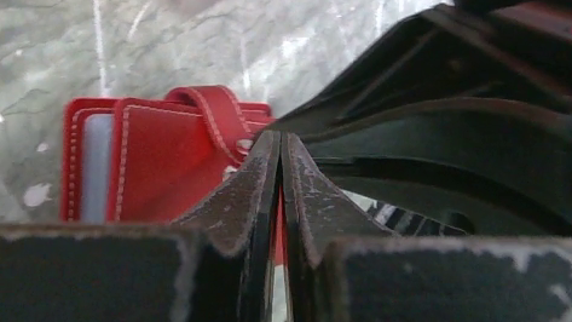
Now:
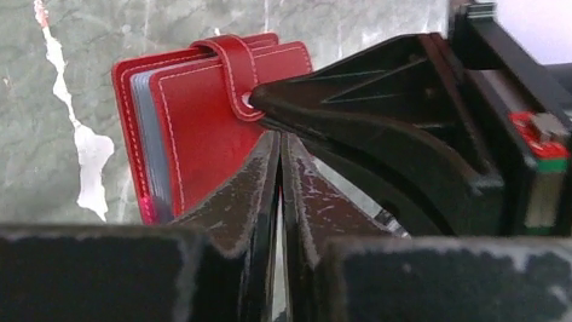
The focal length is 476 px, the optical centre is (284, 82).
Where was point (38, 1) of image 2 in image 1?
out of view
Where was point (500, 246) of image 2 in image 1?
on the gripper
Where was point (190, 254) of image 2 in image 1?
on the gripper
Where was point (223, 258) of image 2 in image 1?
on the gripper
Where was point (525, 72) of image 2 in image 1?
moved
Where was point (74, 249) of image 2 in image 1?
on the gripper
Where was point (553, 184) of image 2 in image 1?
out of view
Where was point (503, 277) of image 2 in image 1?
on the gripper
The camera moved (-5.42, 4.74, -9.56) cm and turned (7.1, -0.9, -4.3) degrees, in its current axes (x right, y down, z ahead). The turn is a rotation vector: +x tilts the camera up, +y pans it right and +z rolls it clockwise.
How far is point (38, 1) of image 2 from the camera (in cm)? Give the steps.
Same point in image 1: out of view, so can't triangulate
Estimated depth ≈ 17.2 cm
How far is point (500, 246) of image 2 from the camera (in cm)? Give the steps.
Same point in image 1: it moves with the camera, so can't triangulate
Estimated depth ≈ 3.3 cm
